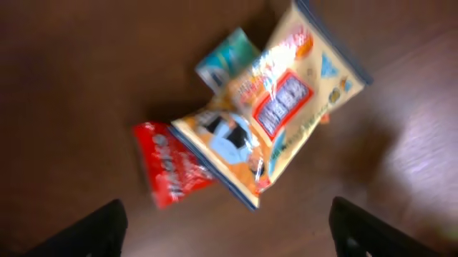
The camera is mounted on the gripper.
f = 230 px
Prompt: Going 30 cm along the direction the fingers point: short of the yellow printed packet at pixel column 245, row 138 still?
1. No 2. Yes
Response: 1

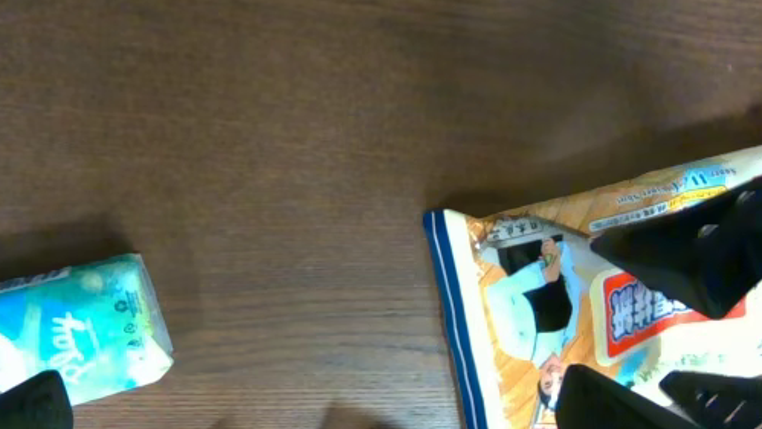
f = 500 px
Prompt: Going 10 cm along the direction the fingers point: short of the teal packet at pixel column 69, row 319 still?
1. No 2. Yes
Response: 1

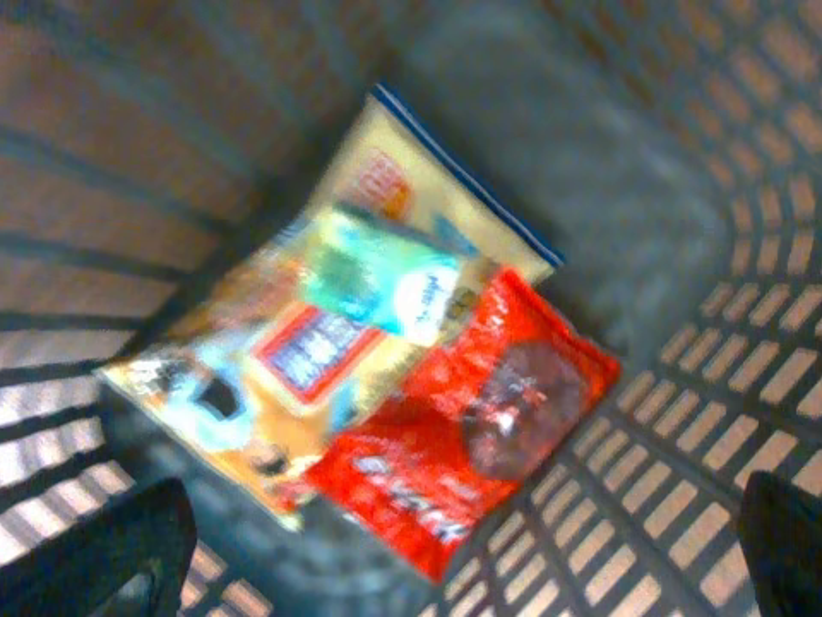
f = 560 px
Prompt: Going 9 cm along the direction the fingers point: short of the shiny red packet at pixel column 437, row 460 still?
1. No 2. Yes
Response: 2

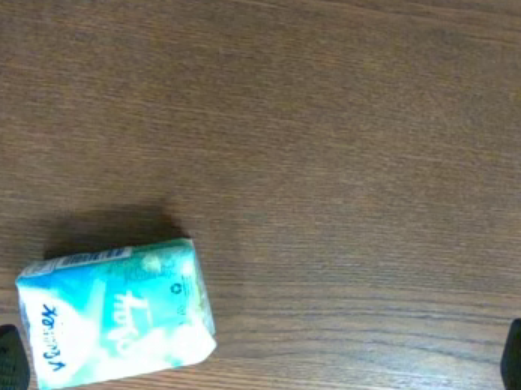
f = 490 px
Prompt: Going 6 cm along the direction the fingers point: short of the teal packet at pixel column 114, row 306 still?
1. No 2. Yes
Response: 2

